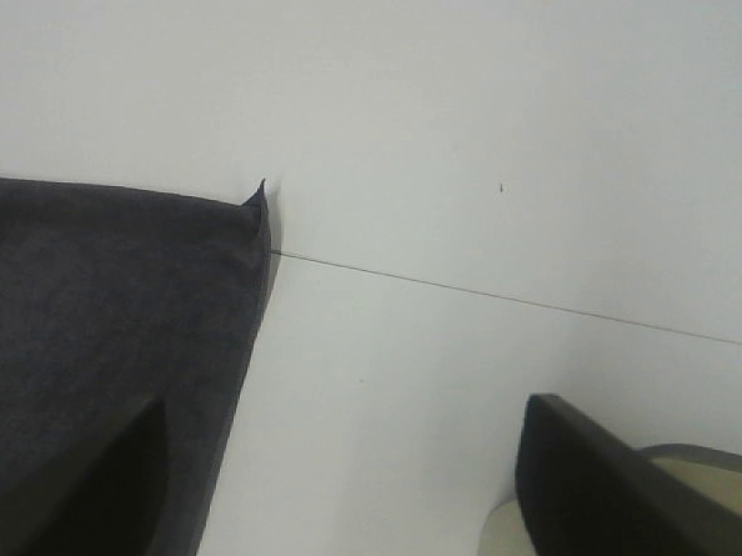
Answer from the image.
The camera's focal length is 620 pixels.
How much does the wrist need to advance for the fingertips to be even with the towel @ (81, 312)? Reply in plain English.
The fingertips would draw level with the towel @ (81, 312) after a forward move of 32.1 cm.
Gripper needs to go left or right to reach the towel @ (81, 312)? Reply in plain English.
The towel @ (81, 312) is positioned to the gripper's left.
